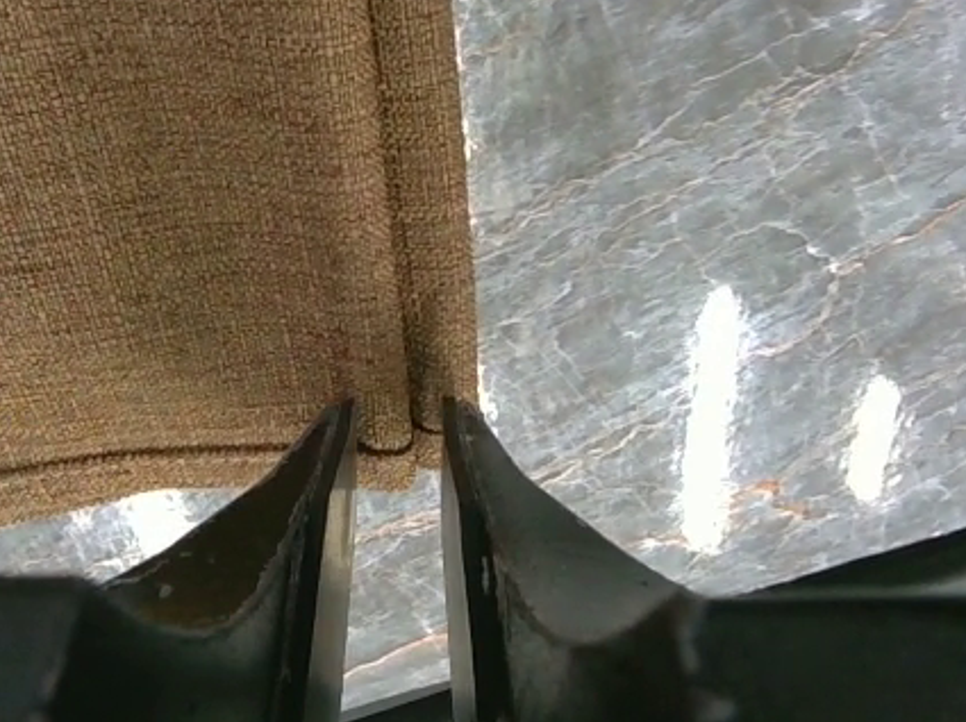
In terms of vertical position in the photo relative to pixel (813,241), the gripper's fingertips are further down.
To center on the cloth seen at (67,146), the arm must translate left.
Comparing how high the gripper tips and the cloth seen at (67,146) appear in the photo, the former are lower.
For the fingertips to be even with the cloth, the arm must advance 1.8 centimetres.
